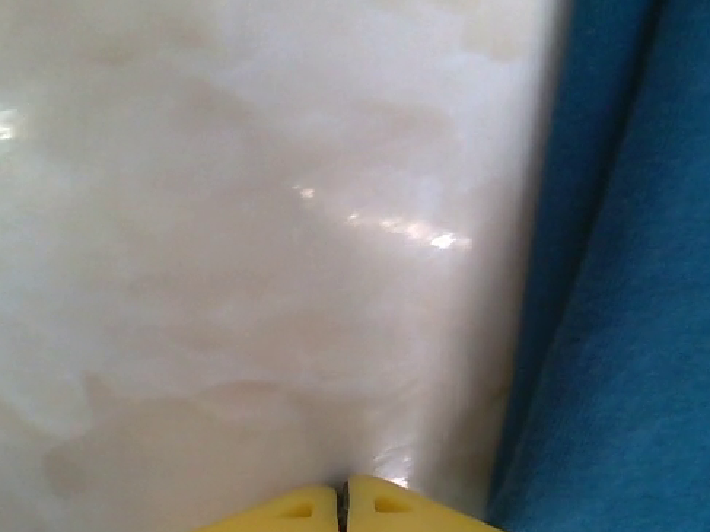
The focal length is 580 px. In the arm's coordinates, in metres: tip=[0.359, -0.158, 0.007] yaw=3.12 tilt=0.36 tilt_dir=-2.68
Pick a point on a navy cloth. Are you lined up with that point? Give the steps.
Navy cloth: at (659, 451)
Going straight down, the gripper lands at: (345, 505)
Gap right in the image ~ 0.053 m
Gap up in the image ~ 0.006 m
Image right, in the arm's axes = (cos(yaw), sin(yaw)) = (cos(3.12), sin(3.12)) = (-1.000, 0.022)
Image up, in the arm's axes = (-sin(yaw), cos(yaw)) = (-0.022, -1.000)
Move = gap right * image right + gap up * image up = 0.053 * (-1.000, 0.022) + 0.006 * (-0.022, -1.000) = (-0.053, -0.005) m
Goal = tip + move = (0.359, -0.158) + (-0.053, -0.005) = (0.306, -0.163) m
Distance to move = sqrt((-0.053)**2 + (-0.005)**2) = 0.053 m
Lined up (within 0.02 m)? 0.053 >= 0.02, so no
